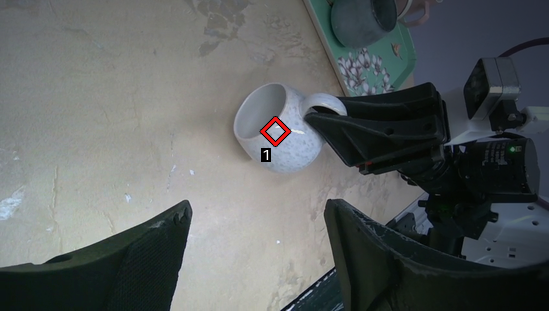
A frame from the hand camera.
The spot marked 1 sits 13.7 centimeters from the gripper's fingertips.
